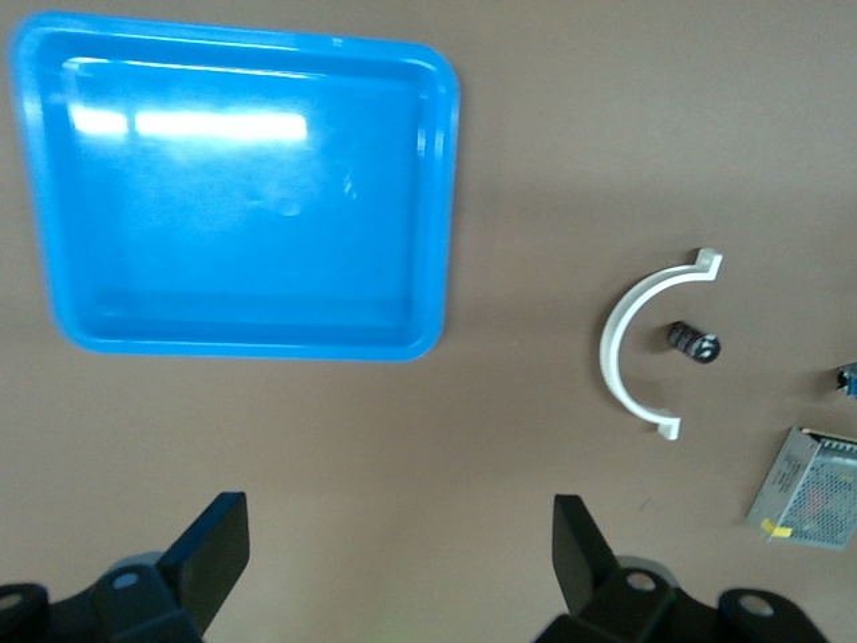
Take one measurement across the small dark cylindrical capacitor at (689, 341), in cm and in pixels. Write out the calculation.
Physical size ≈ 4.9 cm
Edges: (668, 333), (718, 353)
Apparent size = √((718 - 668)² + (353 - 333)²) = 54 px
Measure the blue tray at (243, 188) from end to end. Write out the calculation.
Physical size ≈ 33.9 cm
Edges: (30, 178), (450, 209)
Apparent size = √((450 - 30)² + (209 - 178)²) = 421 px
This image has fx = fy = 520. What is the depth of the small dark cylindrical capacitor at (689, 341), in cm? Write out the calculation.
Distance from the camera = focal length · physical size / apparent size = 520 · 4.9 / 54 = 47.2 cm
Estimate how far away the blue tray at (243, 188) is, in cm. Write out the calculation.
Distance from the camera = focal length · physical size / apparent size = 520 · 33.9 / 421 = 41.9 cm
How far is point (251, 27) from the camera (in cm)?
41.1
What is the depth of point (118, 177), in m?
0.43
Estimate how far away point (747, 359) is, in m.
0.55
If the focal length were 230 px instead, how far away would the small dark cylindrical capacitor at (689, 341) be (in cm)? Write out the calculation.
Distance from the camera = focal length · physical size / apparent size = 230 · 4.9 / 54 = 20.9 cm
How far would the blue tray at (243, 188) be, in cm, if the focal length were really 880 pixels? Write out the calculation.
Distance from the camera = focal length · physical size / apparent size = 880 · 33.9 / 421 = 70.9 cm
